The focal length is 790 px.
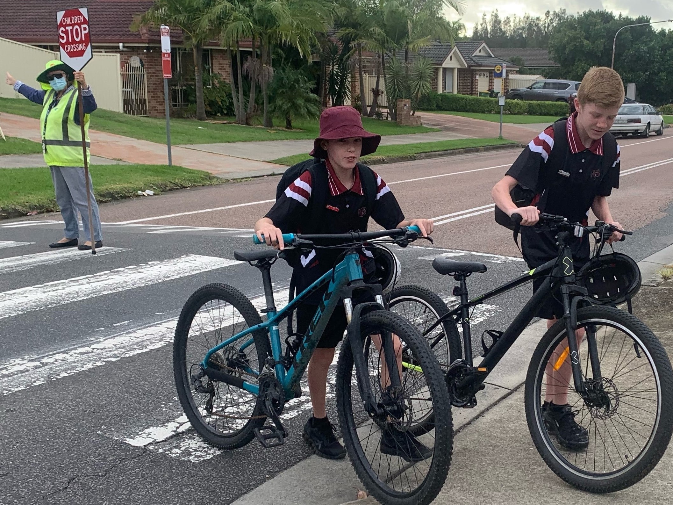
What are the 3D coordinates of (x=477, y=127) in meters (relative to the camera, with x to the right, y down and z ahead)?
(6.20, -5.49, 34.71)

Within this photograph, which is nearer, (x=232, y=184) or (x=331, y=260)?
(x=331, y=260)

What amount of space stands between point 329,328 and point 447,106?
4508 cm

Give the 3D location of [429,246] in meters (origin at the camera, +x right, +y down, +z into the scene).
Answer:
(1.09, -0.07, 9.23)

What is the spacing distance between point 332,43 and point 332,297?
1245 inches

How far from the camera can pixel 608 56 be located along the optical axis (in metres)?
60.8

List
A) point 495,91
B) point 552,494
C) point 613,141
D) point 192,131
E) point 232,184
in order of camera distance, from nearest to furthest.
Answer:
point 552,494 < point 613,141 < point 232,184 < point 192,131 < point 495,91

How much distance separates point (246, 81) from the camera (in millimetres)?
30633

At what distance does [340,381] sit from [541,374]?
0.90 m

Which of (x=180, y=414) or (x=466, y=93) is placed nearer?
(x=180, y=414)

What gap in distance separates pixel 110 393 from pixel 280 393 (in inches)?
60.9

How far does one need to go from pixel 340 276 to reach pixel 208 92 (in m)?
26.7

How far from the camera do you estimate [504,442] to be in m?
3.84

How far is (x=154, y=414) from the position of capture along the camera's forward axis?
4416 mm

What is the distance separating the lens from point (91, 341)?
5672 mm

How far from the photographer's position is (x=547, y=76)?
68.0 meters

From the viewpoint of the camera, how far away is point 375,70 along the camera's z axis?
37.8 metres

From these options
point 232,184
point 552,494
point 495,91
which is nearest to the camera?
point 552,494

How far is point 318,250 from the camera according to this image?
3.68 m

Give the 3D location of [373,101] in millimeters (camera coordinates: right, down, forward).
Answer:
(1640, -6645, 34778)

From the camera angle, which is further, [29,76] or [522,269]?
[29,76]

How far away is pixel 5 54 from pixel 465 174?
16.7m

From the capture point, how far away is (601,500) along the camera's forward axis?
323cm
